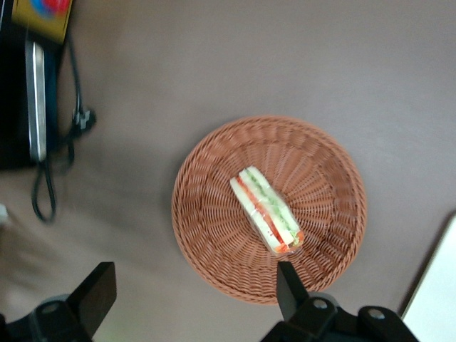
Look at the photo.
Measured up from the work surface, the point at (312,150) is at 25 mm.
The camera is 464 mm above the work surface.
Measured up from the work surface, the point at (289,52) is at 0 mm.
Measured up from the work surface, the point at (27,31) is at 83 mm.
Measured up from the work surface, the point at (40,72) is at 102 mm.
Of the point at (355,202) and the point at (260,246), the point at (355,202) is higher.
